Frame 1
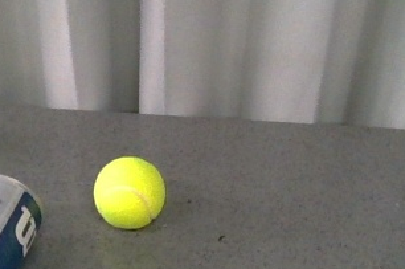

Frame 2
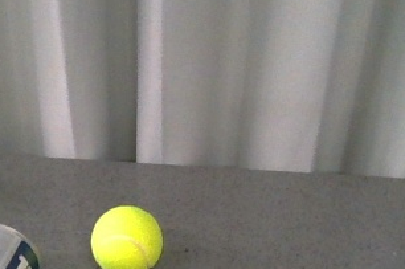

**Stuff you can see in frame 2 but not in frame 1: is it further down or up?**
up

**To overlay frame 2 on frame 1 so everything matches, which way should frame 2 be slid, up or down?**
up

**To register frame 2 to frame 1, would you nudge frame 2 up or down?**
up

